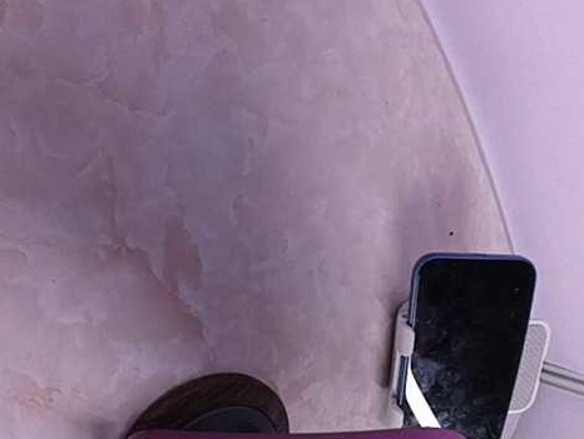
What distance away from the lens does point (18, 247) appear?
0.381 ft

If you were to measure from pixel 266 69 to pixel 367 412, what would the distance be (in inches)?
8.31

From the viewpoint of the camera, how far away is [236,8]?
15.7cm

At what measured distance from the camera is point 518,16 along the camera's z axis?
23.7cm

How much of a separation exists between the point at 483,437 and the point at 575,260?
0.259 metres

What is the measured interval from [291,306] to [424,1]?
0.705 ft

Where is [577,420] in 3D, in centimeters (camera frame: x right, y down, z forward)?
(50.1, 34.2, 60.5)

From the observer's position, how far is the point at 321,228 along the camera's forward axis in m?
0.206

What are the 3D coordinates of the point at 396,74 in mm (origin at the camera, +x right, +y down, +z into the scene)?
(58, -80, 232)

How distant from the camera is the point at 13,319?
11.6 cm

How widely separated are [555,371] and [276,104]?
0.738 m

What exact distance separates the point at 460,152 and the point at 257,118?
0.180m

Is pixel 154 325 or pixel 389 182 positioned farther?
pixel 389 182

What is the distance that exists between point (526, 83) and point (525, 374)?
0.197 meters

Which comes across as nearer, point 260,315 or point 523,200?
point 260,315

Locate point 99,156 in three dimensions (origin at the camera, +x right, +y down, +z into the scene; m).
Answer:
(-0.061, -0.021, 0.131)

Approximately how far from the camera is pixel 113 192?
13.6 centimetres

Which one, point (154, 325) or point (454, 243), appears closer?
point (154, 325)

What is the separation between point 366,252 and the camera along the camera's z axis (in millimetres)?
234

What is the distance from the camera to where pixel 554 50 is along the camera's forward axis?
9.45 inches

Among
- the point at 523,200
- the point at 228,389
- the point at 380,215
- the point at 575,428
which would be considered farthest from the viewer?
the point at 575,428

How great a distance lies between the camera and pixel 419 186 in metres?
0.262

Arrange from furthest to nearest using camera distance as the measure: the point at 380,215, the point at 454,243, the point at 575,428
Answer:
the point at 575,428 → the point at 454,243 → the point at 380,215
